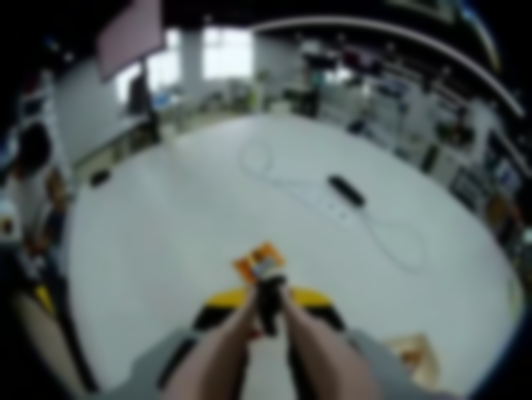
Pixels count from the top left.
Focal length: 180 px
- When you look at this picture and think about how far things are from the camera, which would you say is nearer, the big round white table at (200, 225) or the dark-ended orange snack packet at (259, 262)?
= dark-ended orange snack packet
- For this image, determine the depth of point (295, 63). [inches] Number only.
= 174.0
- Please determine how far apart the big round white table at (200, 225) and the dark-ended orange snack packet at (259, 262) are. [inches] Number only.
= 8.4
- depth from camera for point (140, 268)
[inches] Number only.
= 9.2
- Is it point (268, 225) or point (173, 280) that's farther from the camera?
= point (268, 225)
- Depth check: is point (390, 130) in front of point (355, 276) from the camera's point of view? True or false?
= false
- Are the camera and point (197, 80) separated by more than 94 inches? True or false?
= true
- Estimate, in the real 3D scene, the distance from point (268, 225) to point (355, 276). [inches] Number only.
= 7.2
